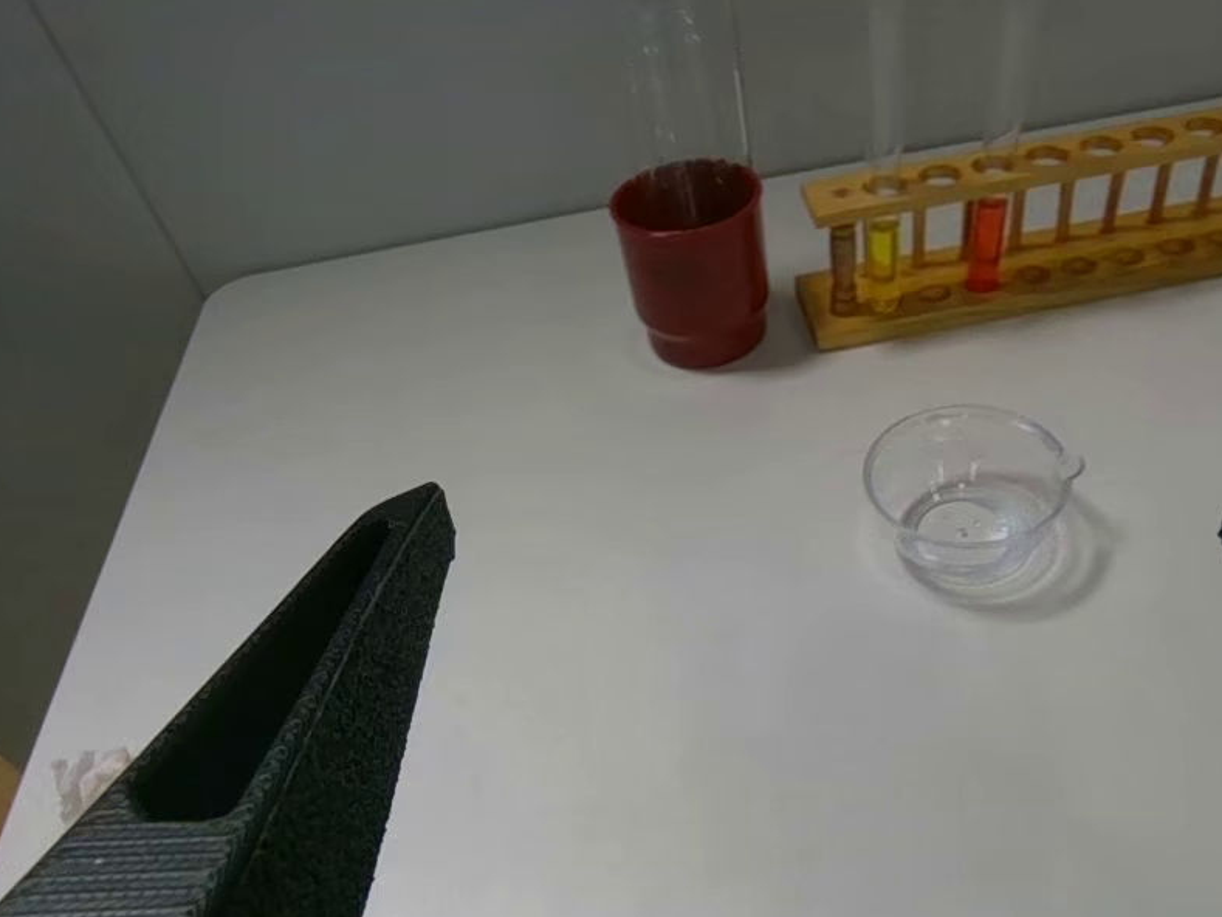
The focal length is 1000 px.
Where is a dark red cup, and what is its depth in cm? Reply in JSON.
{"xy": [683, 205], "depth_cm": 54.9}
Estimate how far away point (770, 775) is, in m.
0.377
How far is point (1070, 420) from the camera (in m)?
0.491
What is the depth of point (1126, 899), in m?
0.328
